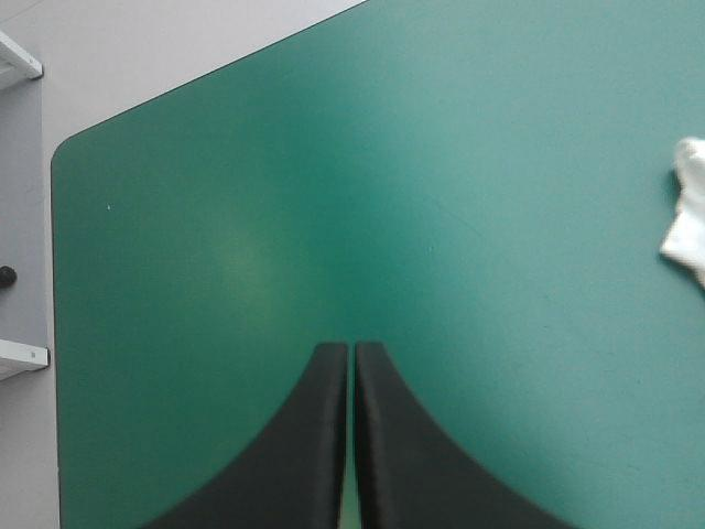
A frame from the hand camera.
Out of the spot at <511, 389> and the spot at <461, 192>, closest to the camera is the spot at <511, 389>.
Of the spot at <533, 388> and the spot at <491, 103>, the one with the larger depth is the spot at <491, 103>.
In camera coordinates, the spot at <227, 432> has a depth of 461 millimetres.
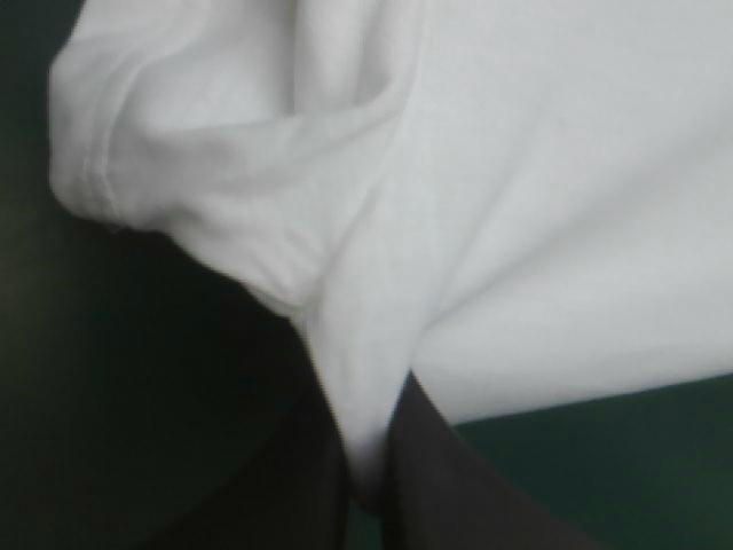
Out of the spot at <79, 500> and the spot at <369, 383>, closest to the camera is the spot at <369, 383>.
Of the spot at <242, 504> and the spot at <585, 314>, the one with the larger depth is the spot at <585, 314>.
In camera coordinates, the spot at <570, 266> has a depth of 146 millimetres.
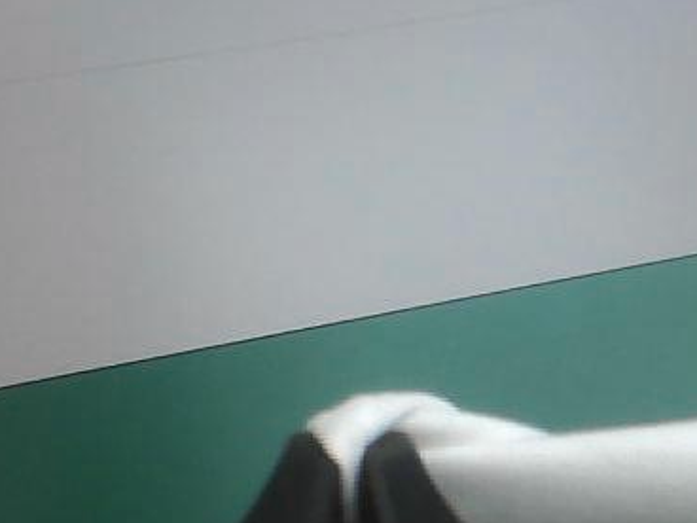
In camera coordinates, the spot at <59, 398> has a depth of 620 millimetres.
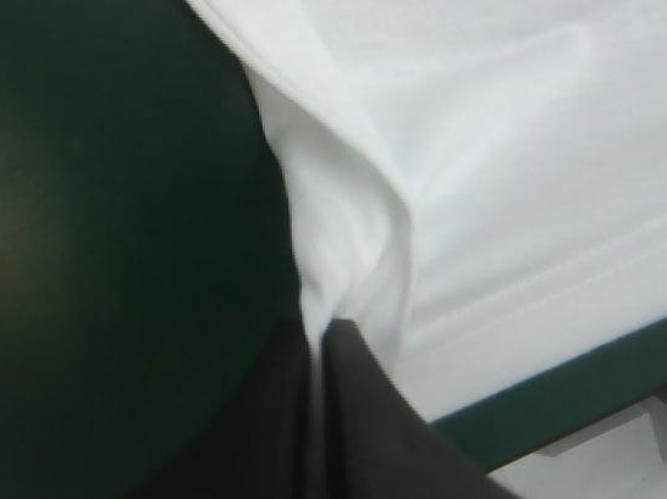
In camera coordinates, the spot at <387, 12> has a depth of 168 millimetres.
